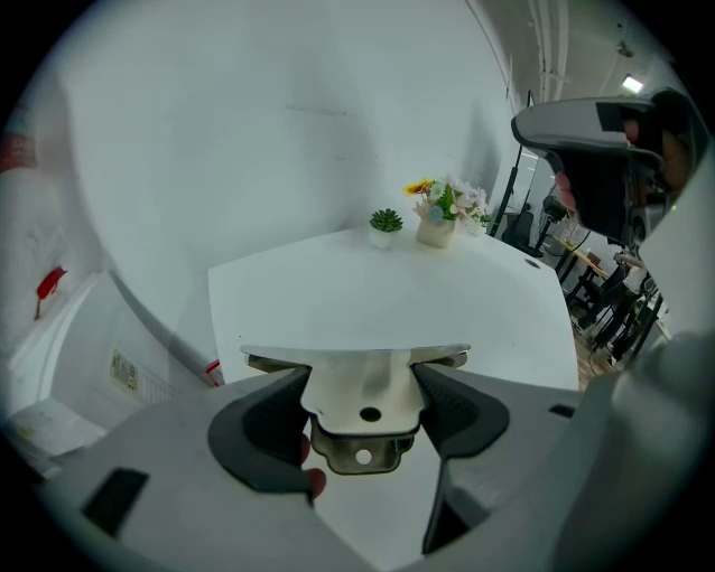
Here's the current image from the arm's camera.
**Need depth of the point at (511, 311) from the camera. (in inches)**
9.7

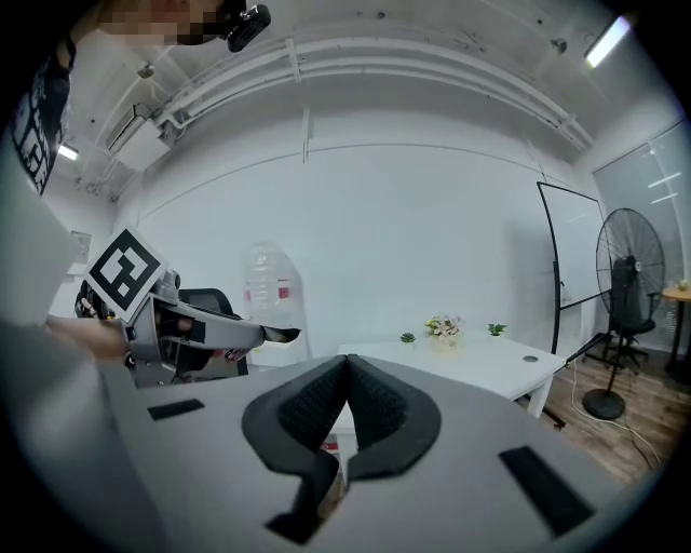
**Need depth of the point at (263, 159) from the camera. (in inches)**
43.7

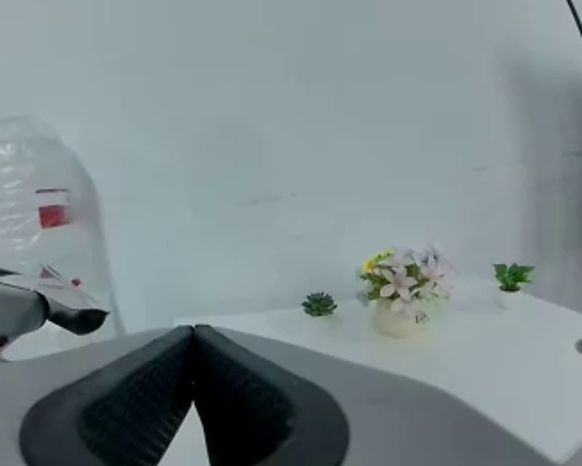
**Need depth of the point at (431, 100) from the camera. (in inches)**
32.9

